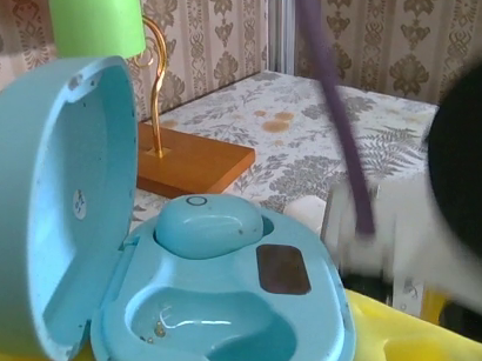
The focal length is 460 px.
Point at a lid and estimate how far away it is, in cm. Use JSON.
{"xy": [51, 178], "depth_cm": 7.4}
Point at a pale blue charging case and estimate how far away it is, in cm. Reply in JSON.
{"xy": [212, 311], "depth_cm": 7.0}
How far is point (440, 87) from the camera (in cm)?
75.6
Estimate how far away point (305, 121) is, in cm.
68.2
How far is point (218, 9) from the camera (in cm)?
79.1
